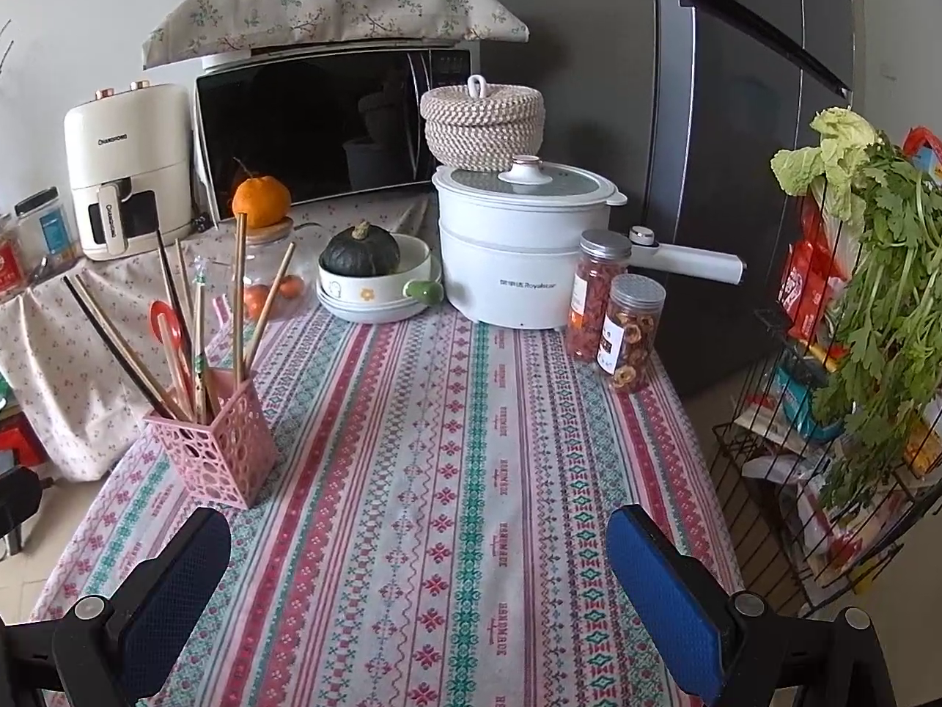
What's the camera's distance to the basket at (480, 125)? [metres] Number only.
0.48
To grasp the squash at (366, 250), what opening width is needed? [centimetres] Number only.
10
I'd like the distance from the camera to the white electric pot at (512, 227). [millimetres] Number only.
462
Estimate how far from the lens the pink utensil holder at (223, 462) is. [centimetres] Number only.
32
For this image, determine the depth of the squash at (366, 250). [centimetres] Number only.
55
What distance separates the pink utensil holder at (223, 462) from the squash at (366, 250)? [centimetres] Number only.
33
